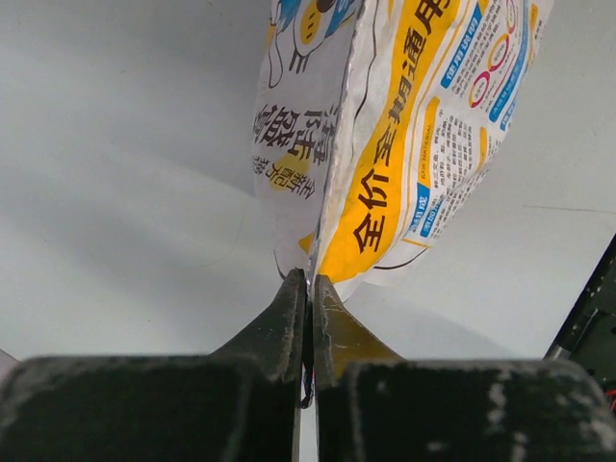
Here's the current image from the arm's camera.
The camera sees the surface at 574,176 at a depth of 33.3 cm.
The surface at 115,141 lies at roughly 45.6 cm from the camera.
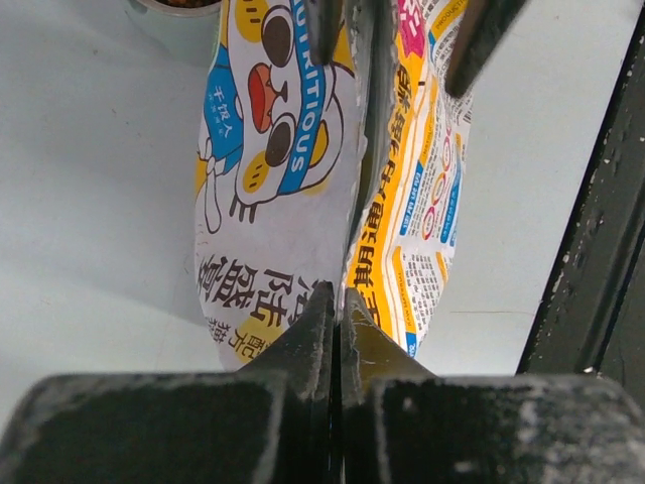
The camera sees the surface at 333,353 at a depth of 9.4 cm.
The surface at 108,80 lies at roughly 39.8 cm from the camera.
